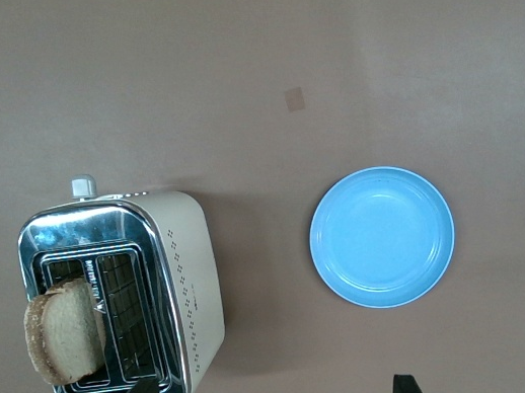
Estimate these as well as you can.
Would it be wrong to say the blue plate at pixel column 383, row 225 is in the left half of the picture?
yes
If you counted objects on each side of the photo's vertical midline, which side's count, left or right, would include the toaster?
left
